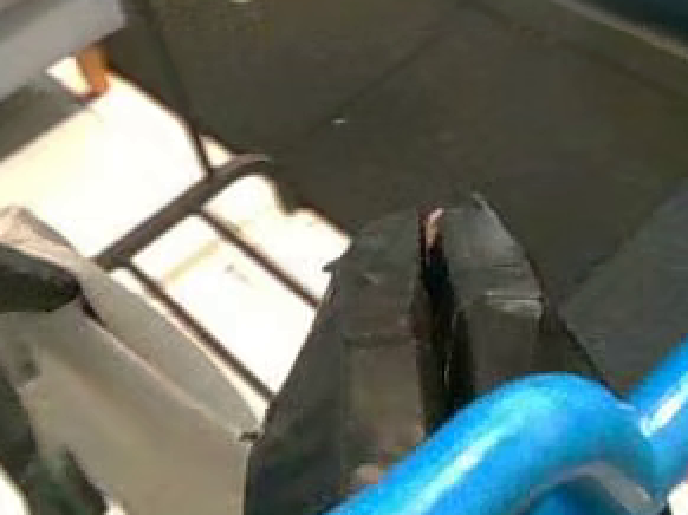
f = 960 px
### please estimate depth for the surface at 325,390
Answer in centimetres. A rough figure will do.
7 centimetres.

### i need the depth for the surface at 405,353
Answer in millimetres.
75 millimetres.

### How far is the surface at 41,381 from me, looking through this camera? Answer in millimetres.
405 millimetres.

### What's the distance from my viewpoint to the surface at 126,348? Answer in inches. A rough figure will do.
15 inches.

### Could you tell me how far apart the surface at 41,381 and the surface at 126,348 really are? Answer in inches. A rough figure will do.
2 inches.

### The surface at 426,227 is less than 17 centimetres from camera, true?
Yes.

